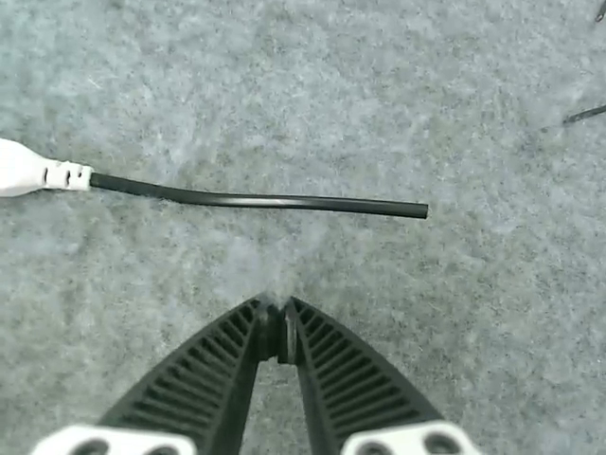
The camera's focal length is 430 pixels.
Q: Between the spot at pixel x=330, y=281 and the spot at pixel x=319, y=300, what's the distance? Measure in cm. Leave out the unit.
A: 0.9
Q: What depth does the camera see the spot at pixel x=61, y=385 at? Measure in cm. Leave out the unit.
A: 13.6
Q: Tell me how far into the scene the spot at pixel x=319, y=300 sits, measured from the camera. Measure in cm. Leave out the unit.
A: 16.4
Q: Quick one: depth of the spot at pixel x=394, y=119? Measure in cm. Leave out the unit.
A: 19.9
Q: In the actual world, the spot at pixel x=436, y=83 is how far from the spot at pixel x=51, y=434? Measure in cm. Leave out the unit.
A: 21.2
Q: Do you think the spot at pixel x=51, y=434 or the spot at pixel x=436, y=83 is closer to the camera?
A: spot at pixel x=51, y=434
Q: Can you tell how far the spot at pixel x=458, y=49 is from the camera? Measure in cm. Leave out the unit.
A: 22.5
